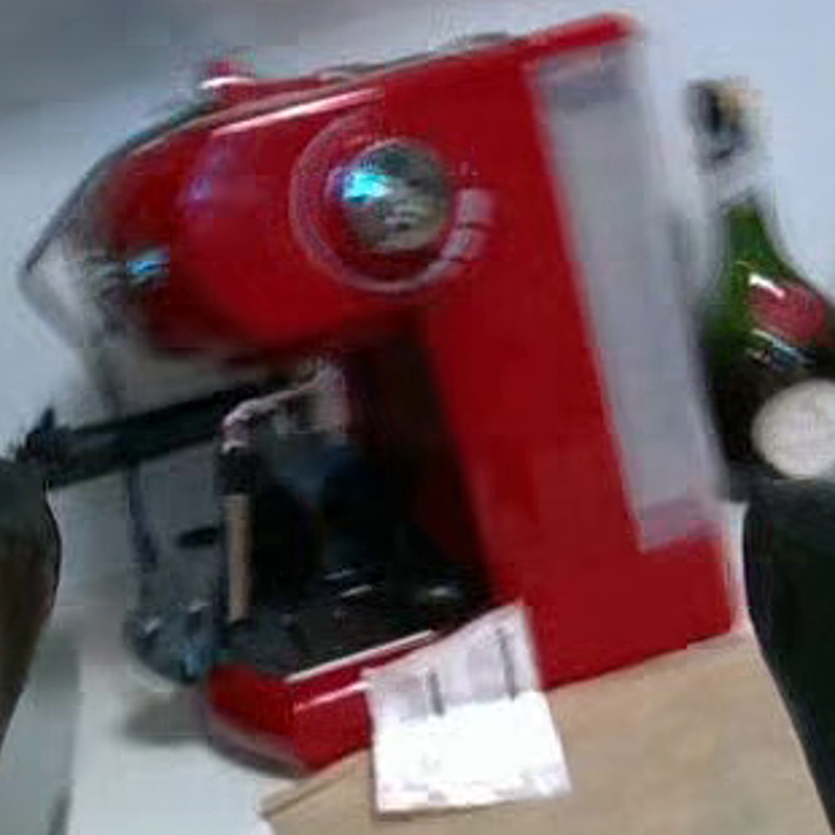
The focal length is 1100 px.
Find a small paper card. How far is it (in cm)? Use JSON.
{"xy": [456, 728], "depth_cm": 43.1}
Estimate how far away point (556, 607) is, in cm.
45.2
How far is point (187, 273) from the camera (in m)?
0.421
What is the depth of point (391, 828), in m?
0.392
